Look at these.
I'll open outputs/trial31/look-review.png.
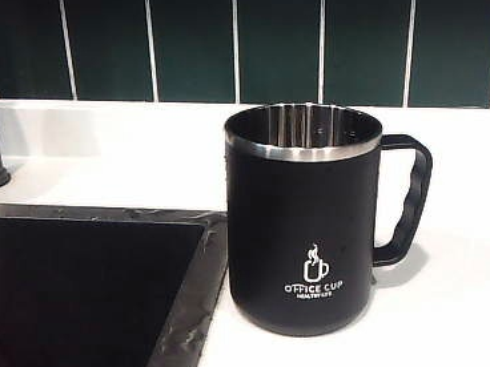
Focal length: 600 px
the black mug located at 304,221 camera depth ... 29.9 centimetres
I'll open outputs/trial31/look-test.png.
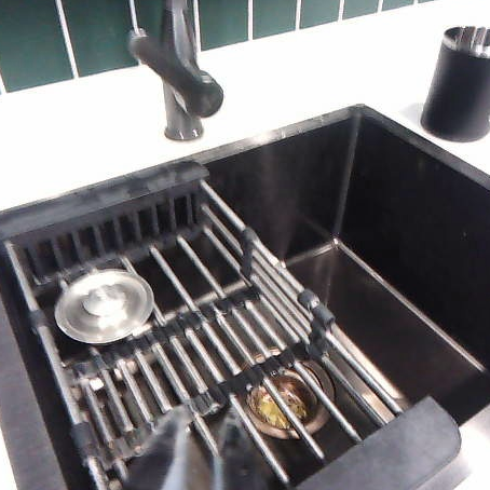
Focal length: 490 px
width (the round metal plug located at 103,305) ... 8.5 centimetres
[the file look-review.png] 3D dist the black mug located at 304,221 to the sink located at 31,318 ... 29.7 centimetres
